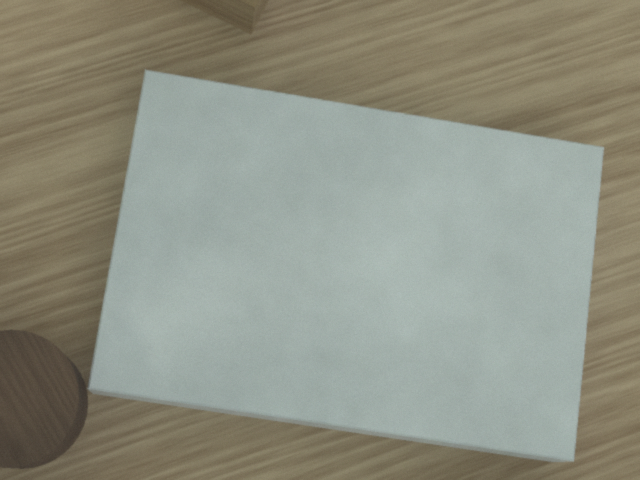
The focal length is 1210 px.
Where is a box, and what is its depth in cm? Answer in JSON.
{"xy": [351, 269], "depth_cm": 52.5}
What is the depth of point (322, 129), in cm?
53.6
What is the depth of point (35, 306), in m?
0.539
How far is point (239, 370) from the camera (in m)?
0.512
